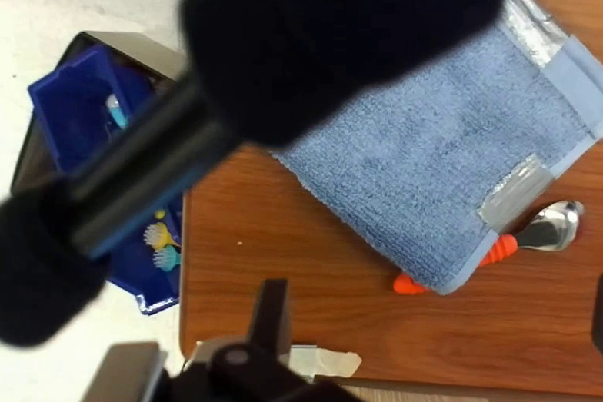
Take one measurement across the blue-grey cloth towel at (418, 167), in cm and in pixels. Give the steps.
Physical size: about 13.3 cm
Edges: (357, 232), (526, 55)
Size in pixels = sqrt((526 - 357)^2 + (232 - 55)^2) = 245 px
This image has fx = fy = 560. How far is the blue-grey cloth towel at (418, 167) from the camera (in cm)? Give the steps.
Depth = focal length * physical size / size in pixels = 560 * 13.3 / 245 = 30.4 cm
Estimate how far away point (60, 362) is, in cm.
131.2
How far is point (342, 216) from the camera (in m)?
0.315
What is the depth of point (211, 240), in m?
0.360
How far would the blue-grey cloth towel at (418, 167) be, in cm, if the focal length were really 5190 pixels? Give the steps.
Depth = focal length * physical size / size in pixels = 5190 * 13.3 / 245 = 281.7 cm
